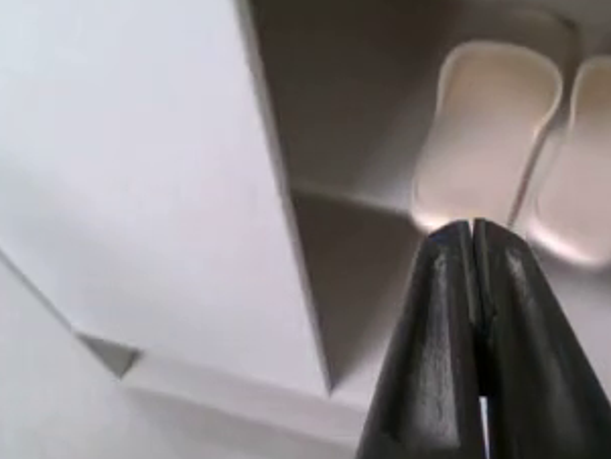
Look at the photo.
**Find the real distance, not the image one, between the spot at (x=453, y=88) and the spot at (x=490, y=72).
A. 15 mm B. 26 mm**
B.

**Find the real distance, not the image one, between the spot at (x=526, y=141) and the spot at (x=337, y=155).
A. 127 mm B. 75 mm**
A.

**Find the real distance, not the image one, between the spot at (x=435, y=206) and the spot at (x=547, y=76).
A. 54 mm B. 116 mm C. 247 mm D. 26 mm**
B.

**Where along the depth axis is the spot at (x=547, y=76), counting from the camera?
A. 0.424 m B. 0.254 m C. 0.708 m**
A.

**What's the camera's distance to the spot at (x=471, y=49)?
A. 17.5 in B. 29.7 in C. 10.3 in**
A.

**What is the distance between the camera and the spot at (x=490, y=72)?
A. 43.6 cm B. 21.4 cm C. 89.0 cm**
A.

